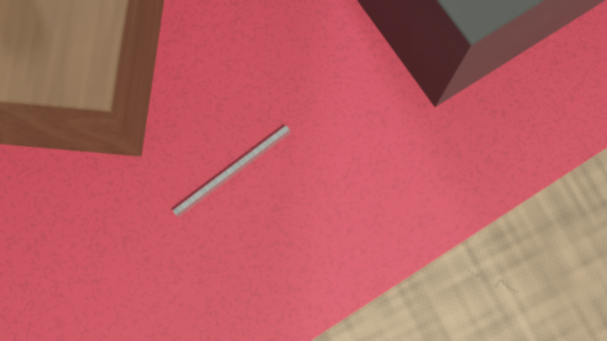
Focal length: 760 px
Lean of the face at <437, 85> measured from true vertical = 0 deg
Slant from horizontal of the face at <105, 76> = 0 deg
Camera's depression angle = 76 deg
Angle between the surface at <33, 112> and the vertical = 0 deg
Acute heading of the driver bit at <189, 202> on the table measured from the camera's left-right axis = 39 deg
